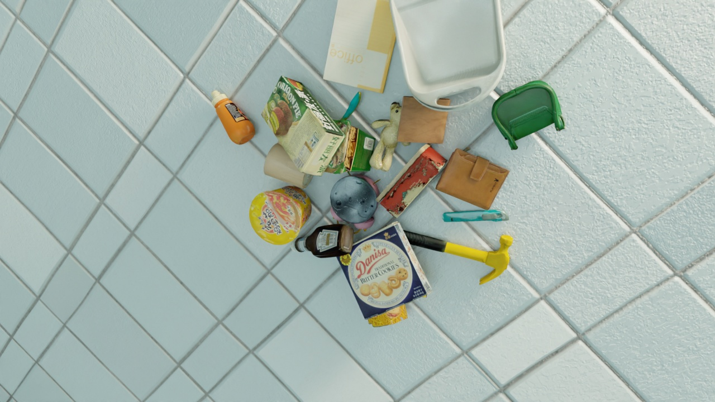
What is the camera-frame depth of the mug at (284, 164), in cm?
125.3
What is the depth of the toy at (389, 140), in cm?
114.8
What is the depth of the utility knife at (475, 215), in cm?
118.0
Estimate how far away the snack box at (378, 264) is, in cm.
122.2
